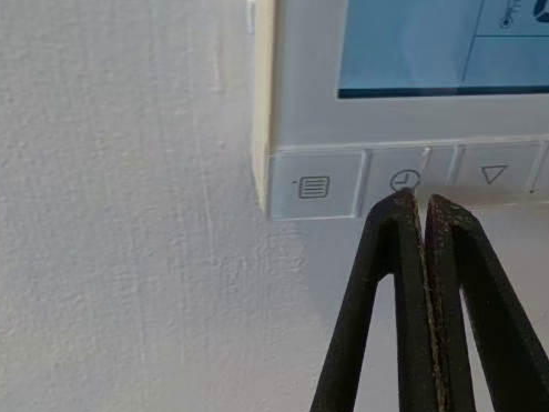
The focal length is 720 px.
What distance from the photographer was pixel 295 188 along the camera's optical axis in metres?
0.12

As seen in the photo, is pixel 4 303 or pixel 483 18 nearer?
pixel 483 18

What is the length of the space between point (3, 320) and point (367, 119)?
0.288 ft

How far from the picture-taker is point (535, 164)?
12.1cm

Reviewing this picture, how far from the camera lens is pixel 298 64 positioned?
0.10 meters

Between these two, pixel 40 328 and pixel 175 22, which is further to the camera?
pixel 40 328

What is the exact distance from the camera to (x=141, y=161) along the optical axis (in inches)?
5.22

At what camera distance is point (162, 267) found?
0.15 meters

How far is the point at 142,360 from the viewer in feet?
0.55

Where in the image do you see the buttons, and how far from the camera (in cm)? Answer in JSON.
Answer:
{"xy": [495, 173], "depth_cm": 12.1}

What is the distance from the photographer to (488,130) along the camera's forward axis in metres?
0.12

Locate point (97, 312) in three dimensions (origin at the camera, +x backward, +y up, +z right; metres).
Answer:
(-0.156, -0.023, -0.037)

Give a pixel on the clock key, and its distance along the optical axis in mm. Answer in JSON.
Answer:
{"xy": [405, 178], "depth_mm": 118}

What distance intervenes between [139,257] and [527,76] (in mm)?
82

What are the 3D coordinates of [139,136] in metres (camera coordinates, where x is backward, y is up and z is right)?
(-0.129, 0.012, -0.023)

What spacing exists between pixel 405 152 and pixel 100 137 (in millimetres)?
52

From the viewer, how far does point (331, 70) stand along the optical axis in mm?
106

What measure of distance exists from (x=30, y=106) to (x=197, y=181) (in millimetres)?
32

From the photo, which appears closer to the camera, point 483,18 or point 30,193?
point 483,18
